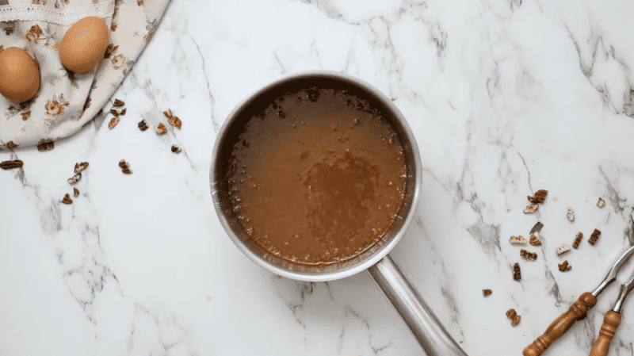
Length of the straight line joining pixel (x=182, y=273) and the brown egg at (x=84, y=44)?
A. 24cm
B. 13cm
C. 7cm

A

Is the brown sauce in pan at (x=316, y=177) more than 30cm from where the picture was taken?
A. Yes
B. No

A

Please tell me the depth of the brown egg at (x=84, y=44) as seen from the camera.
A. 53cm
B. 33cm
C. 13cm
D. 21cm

A

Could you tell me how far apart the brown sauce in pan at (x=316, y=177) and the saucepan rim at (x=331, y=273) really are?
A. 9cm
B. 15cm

A

